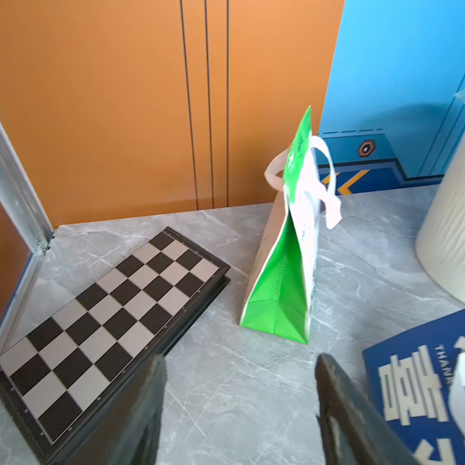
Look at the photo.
- Along the approach direction, how far must the gripper still advance to reach the chessboard at (67, 367) (meters)?
- Measured along the approach axis, the fingertips are short of the chessboard at (67, 367) by 0.173 meters.
- Does the chessboard at (67, 367) lie on the left-hand or right-hand side of the gripper?
- The lateral correction needed for the chessboard at (67, 367) is to the left.
